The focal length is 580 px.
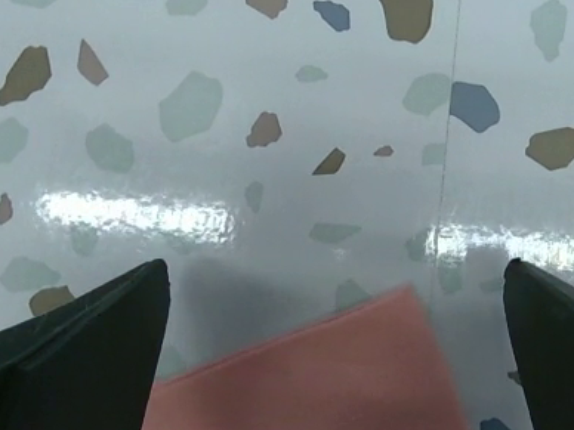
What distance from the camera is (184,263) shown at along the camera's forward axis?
16.5 centimetres

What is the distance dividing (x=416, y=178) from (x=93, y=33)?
0.101 meters

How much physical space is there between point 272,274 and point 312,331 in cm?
1.9

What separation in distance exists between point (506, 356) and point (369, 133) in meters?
0.071

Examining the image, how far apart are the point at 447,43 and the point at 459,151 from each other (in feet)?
0.099

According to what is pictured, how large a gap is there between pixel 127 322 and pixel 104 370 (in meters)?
0.014

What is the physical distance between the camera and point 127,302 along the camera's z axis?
0.124 metres

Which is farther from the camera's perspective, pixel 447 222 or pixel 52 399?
pixel 447 222

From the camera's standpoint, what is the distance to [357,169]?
0.159 m

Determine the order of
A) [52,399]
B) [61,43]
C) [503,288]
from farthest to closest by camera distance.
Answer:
1. [61,43]
2. [503,288]
3. [52,399]

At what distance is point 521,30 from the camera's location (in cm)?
15.4

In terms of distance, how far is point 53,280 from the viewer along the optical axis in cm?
17.0

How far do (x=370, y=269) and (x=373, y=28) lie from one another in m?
0.067

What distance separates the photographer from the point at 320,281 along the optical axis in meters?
0.160

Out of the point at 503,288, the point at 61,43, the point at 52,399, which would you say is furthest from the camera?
the point at 61,43

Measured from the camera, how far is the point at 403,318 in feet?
0.514

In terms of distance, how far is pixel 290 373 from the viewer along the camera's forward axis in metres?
0.160

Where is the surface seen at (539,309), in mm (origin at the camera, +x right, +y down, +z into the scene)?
(54, 20, 120)

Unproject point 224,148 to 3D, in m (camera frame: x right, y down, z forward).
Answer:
(-0.017, -0.019, 0.165)

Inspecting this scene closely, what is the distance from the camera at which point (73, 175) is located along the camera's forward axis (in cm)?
17.0

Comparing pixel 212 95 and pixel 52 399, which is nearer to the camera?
pixel 52 399

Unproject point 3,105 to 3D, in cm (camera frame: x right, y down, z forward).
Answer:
(-8.1, -3.2, 17.4)

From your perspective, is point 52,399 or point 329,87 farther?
point 329,87
